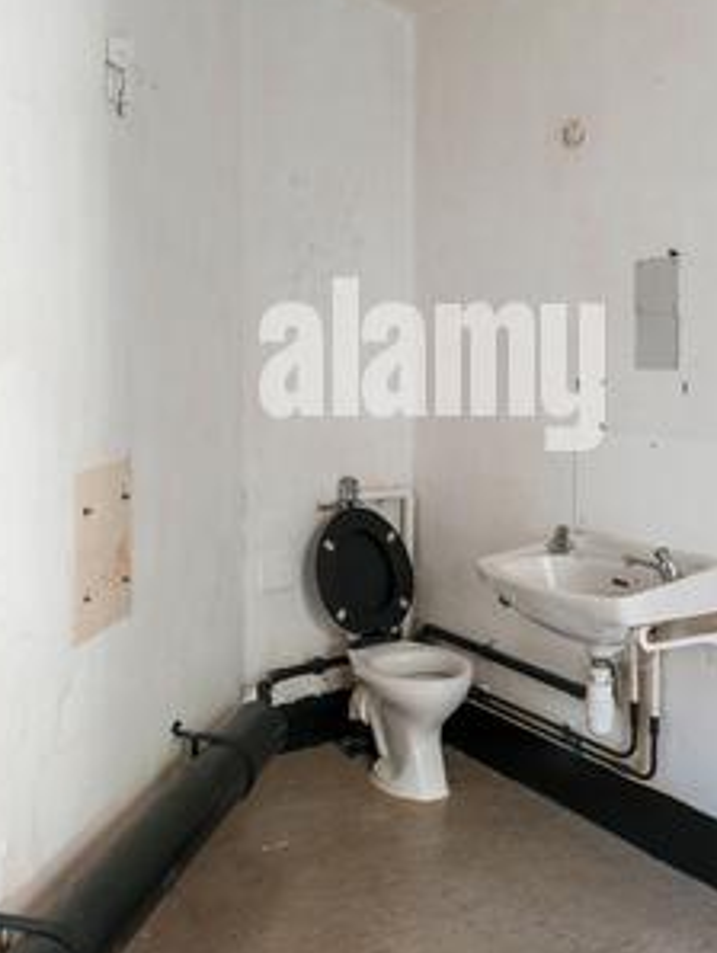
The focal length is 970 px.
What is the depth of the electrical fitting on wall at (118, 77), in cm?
209.2
